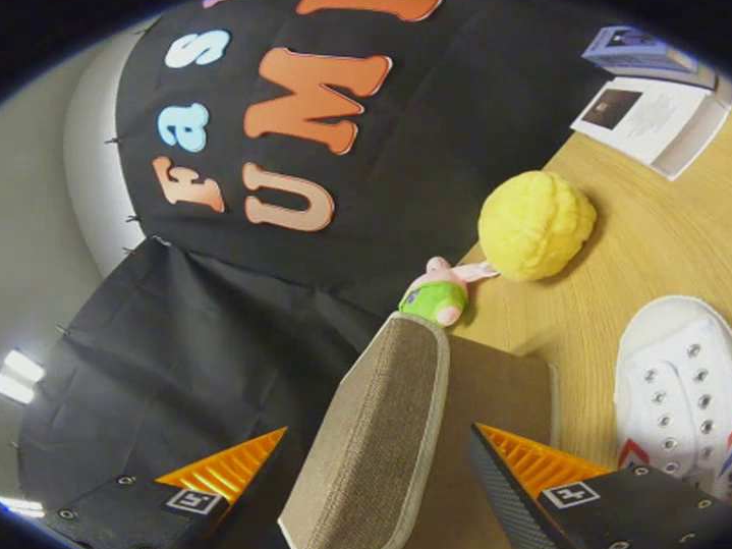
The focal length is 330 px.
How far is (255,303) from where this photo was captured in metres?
1.165

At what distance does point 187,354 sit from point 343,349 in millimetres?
556

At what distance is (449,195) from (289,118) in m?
0.431

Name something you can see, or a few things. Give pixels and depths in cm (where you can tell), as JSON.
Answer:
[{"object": "wooden table", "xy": [668, 232]}, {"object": "yellow brain-shaped toy", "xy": [536, 224], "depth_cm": 30.6}, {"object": "white lace-up shoe", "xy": [683, 395]}]

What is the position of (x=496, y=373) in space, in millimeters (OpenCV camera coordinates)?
(99, 84, 229)

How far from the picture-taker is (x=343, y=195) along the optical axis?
2.761 feet

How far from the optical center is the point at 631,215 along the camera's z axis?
25.5 cm

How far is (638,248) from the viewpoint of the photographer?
0.746 ft

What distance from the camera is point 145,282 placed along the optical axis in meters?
1.037

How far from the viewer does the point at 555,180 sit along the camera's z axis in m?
0.307

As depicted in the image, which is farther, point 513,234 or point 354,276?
point 354,276

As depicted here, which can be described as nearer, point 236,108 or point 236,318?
point 236,108

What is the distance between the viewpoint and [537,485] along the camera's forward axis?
0.247 feet

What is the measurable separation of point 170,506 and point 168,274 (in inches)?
49.03

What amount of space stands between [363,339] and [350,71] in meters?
0.985

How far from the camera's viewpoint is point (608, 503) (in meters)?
0.050

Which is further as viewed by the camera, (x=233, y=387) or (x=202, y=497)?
(x=233, y=387)

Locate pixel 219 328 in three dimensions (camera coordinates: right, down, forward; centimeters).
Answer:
(-50.4, 19.8, 105.1)
